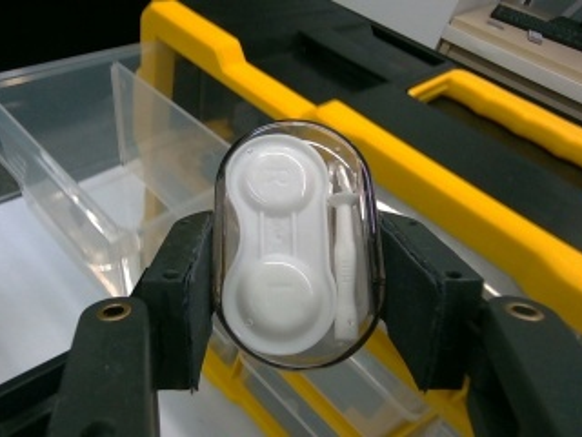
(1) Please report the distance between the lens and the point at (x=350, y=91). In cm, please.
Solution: 21.0 cm
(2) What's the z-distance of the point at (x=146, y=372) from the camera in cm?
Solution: 5.2 cm
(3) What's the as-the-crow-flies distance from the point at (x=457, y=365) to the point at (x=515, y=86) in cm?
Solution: 129.8 cm
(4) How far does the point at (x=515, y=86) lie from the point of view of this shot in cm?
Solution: 115.5 cm
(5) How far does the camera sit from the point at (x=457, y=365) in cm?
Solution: 7.5 cm
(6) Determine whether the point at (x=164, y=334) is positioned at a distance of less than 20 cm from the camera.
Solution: yes
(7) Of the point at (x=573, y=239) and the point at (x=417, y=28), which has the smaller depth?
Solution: the point at (x=573, y=239)
